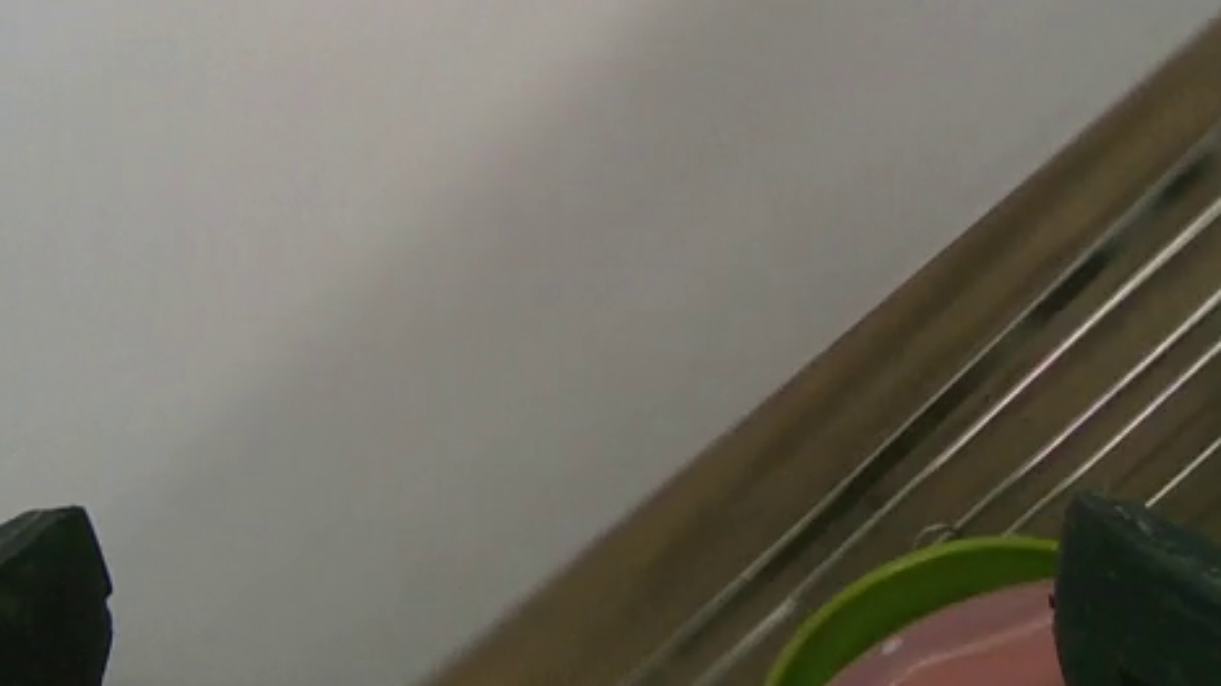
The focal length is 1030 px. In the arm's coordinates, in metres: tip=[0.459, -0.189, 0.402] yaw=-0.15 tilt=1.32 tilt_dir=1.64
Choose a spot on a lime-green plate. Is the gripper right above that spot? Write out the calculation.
Lime-green plate: pixel (922, 582)
Going straight down, the gripper lands: below the picture
Error right in the picture ≈ -0.076 m
Error up in the picture ≈ 0.122 m
Picture right, in the arm's axes = (cos(yaw), sin(yaw)) = (cos(-0.15), sin(-0.15)) = (0.989, -0.149)
Picture up, in the arm's axes = (-sin(yaw), cos(yaw)) = (0.149, 0.989)
Move = error right * picture right + error up * picture up = -0.076 * (0.989, -0.149) + 0.122 * (0.149, 0.989) = (-0.057, 0.132) m
New position = tip + move = (0.459, -0.189) + (-0.057, 0.132) = (0.402, -0.057) m
Distance to move = sqrt((-0.057)^2 + 0.132^2) = 0.144 m
Lined up (within 0.02 m)? 0.144 >= 0.02, so no
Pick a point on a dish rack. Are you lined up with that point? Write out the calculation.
Dish rack: pixel (1162, 374)
Going straight down, the gripper lands: below the picture
Error right in the picture ≈ 0.015 m
Error up in the picture ≈ 0.229 m
Picture right, in the arm's axes = (cos(yaw), sin(yaw)) = (cos(-0.15), sin(-0.15)) = (0.989, -0.149)
Picture up, in the arm's axes = (-sin(yaw), cos(yaw)) = (0.149, 0.989)
Move = error right * picture right + error up * picture up = 0.015 * (0.989, -0.149) + 0.229 * (0.149, 0.989) = (0.049, 0.224) m
New position = tip + move = (0.459, -0.189) + (0.049, 0.224) = (0.508, 0.035) m
Distance to move = sqrt(0.049^2 + 0.224^2) = 0.229 m
Lined up (within 0.02 m)? 0.229 >= 0.02, so no
